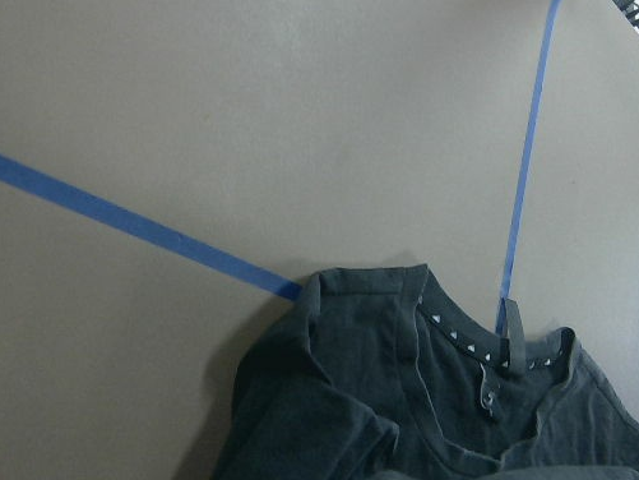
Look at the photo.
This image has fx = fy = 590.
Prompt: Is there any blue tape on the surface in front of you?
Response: Yes, there are strips of blue tape on it.

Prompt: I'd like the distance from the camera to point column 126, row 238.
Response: 27cm

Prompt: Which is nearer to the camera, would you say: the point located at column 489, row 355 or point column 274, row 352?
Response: point column 274, row 352

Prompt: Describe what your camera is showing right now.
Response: A dark, crumpled piece of clothing lies on a plain pale surface marked with two blue strips.

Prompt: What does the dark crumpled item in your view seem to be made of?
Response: It seems to be made of soft woven or knitted fabric.

